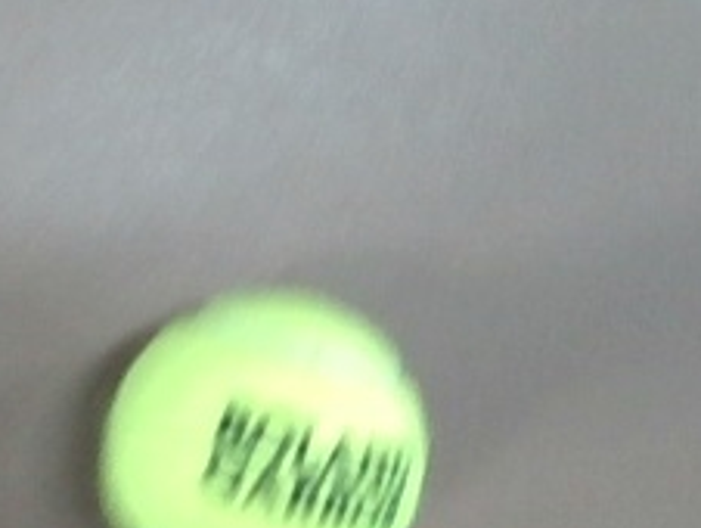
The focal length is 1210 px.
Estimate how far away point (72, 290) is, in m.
0.278
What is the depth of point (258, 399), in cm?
23.9
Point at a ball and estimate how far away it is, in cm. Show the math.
Pixel: (265, 433)
Opposite edges: (100, 458), (426, 458)
Size in the image = 426 - 100 = 326 px
Physical size ≈ 6.8 cm
Depth = focal length · physical size / size in the image = 1210 · 6.8 / 326 = 25.2 cm
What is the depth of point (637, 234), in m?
0.291
